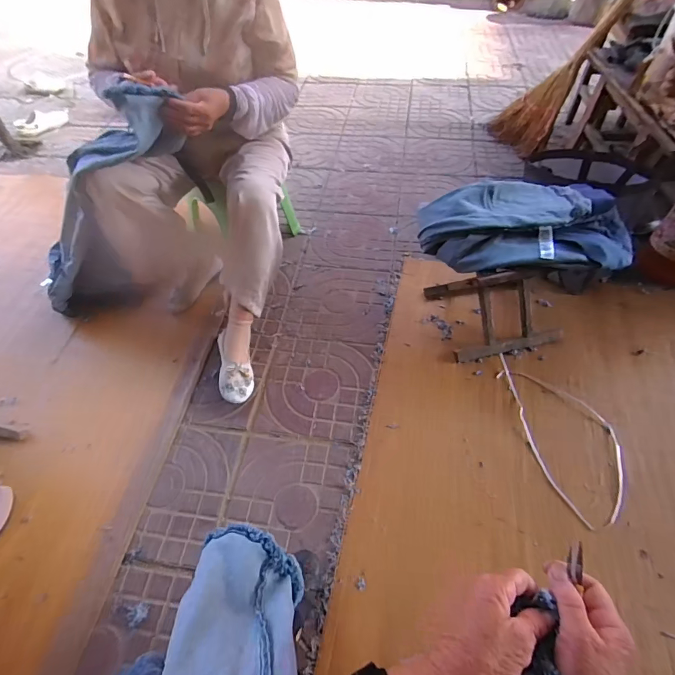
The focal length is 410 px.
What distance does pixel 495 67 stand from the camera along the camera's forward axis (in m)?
2.071

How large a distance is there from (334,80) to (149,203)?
1537 millimetres

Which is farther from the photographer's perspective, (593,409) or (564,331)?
(564,331)

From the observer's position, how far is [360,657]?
0.715m

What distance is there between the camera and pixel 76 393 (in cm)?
107.9

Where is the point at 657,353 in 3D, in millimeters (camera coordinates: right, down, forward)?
(795, 39, 1013)

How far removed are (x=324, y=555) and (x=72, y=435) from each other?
0.684m

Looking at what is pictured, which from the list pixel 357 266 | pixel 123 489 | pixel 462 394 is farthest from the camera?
pixel 357 266

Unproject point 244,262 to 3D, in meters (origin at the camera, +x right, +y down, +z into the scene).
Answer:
(-0.231, -0.186, 1.010)

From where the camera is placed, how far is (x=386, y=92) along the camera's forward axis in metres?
2.007

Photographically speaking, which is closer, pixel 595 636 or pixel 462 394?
pixel 595 636

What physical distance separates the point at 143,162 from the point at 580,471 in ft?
4.023

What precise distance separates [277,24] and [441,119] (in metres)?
1.111

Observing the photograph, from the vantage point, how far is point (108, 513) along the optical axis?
34.34 inches

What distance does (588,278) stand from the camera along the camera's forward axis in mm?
1114

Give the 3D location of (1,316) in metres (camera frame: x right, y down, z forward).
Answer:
(-1.042, -0.065, 1.263)

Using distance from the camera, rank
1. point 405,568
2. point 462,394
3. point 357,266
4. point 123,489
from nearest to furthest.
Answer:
point 405,568
point 123,489
point 462,394
point 357,266

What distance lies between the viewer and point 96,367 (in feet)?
3.693

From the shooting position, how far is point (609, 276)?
1.140m

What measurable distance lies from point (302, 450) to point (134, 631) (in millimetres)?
449

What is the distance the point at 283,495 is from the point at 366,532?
192 mm

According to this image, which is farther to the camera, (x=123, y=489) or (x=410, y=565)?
(x=123, y=489)

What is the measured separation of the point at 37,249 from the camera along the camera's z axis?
1477 mm
